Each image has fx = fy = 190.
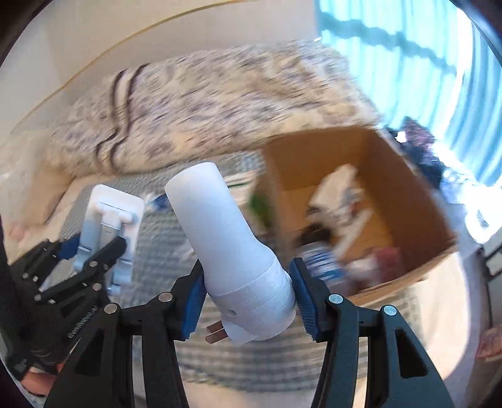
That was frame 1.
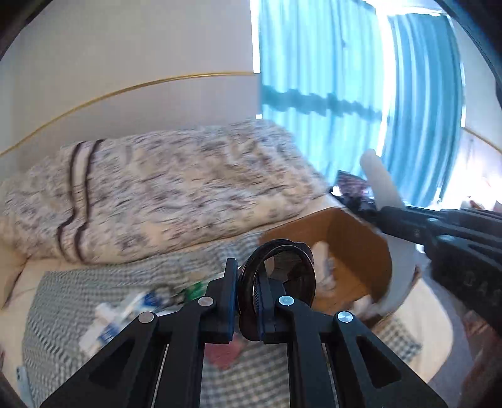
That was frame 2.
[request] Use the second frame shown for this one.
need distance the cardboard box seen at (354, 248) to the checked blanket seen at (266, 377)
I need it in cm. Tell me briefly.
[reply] Looks like 35.3 cm.
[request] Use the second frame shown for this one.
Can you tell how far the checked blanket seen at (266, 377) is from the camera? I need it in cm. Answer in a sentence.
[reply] It's 26.3 cm away.
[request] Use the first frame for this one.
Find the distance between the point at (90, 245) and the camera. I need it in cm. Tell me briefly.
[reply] Depth: 14.4 cm.
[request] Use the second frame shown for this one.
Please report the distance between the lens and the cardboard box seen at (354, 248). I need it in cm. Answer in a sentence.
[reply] It's roughly 41.5 cm from the lens.
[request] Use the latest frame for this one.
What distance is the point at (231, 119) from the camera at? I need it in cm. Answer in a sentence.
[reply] It's roughly 117.9 cm from the lens.
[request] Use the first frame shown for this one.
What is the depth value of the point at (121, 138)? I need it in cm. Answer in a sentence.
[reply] I'd estimate 64.0 cm.
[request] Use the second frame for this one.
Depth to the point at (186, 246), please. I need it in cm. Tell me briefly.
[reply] Roughly 55.6 cm from the viewpoint.
